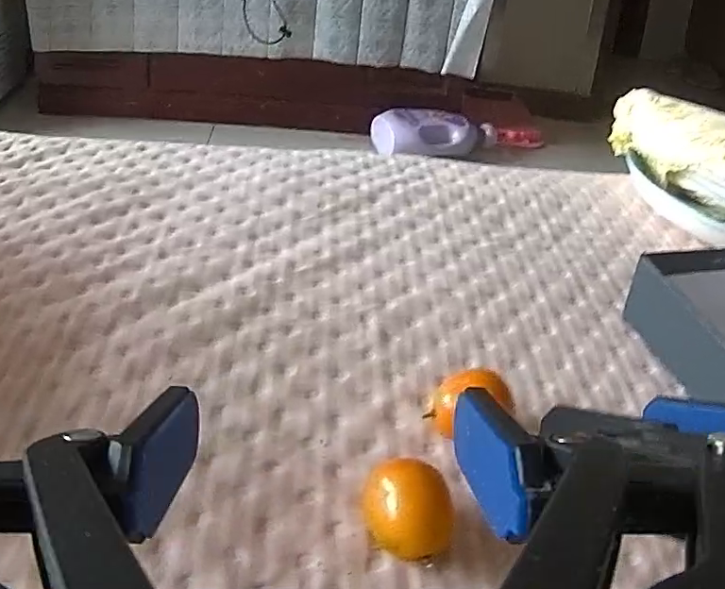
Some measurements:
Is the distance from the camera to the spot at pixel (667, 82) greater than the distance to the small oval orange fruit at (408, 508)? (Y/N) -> Y
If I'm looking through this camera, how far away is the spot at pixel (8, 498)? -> about 8.8 cm
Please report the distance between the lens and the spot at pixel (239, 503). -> about 26.0 cm
